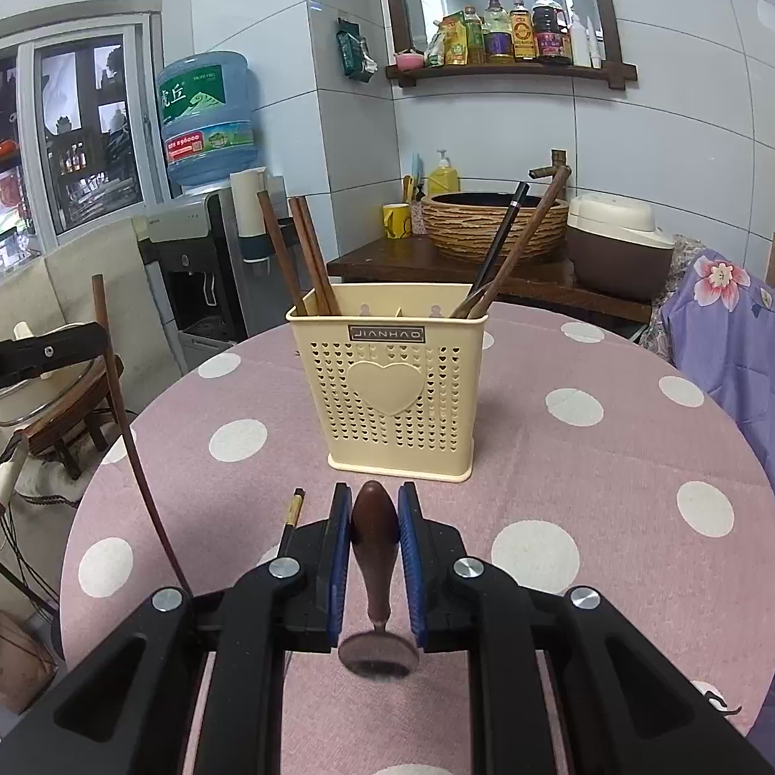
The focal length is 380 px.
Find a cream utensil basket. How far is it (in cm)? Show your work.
Pixel: (392, 370)
Opposite edges: (304, 367), (477, 385)
Span in the image = √((477 − 304)² + (385 − 367)²) = 174 px
True span ≈ 13.3 cm
Distance = focal length × true span / span in the image = 380 × 13.3 / 174 = 29.0 cm
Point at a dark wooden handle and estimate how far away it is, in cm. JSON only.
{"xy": [374, 533], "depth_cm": 11.6}
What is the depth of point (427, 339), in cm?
25.4
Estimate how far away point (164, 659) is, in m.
0.049
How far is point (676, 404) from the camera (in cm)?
36.9
